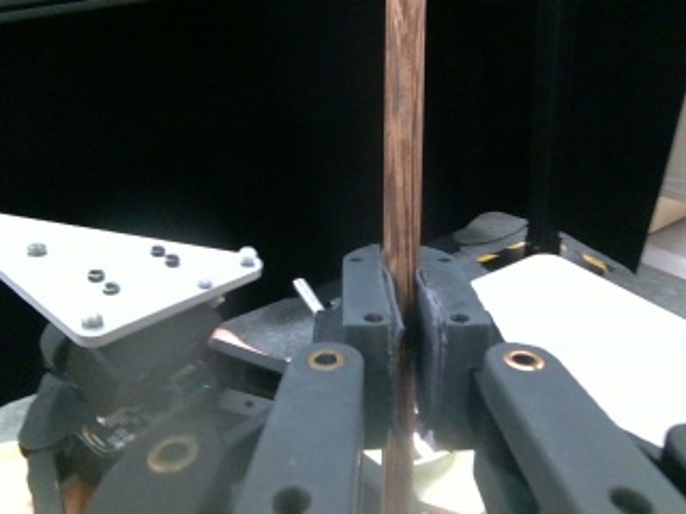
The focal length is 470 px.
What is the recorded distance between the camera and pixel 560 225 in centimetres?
158.4

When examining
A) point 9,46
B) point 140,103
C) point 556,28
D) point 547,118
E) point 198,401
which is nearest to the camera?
point 198,401

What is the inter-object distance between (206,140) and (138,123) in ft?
0.54

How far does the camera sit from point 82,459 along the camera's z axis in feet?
0.49

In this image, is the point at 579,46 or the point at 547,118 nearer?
the point at 579,46

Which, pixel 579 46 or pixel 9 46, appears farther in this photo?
pixel 579 46

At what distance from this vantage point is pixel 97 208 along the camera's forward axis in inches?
45.67

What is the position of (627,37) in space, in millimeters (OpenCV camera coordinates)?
(714, -552, 1141)

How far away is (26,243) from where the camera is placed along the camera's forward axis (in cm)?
14.4

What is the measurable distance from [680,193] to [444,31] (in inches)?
36.81

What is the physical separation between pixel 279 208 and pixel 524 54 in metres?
0.89

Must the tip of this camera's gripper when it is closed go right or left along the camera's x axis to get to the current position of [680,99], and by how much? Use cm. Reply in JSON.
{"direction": "right", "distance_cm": 79.3}

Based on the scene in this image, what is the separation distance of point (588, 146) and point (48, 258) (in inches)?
59.07

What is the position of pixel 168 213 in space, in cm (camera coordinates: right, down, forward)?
(-46.2, -11.7, 124.5)

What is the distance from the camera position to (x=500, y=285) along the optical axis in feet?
1.82

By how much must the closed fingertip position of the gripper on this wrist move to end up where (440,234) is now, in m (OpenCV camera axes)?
(0.365, -0.093, 1.675)

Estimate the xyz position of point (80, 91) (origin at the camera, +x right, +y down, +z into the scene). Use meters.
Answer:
(-0.582, -0.369, 1.041)

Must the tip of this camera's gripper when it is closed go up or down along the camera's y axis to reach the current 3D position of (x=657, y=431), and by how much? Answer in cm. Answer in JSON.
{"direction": "down", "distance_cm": 13.1}

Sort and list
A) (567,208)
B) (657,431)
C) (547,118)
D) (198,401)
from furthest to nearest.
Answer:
(567,208) → (547,118) → (657,431) → (198,401)

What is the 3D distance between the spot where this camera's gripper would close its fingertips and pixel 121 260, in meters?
0.09

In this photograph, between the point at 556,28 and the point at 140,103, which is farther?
the point at 556,28

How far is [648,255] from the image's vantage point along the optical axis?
1.67 metres

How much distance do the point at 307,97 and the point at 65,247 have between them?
1222 mm

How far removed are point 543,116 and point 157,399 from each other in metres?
1.52

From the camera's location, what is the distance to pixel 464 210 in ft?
5.88

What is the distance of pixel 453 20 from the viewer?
142.7cm

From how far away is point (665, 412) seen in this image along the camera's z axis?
0.37 metres
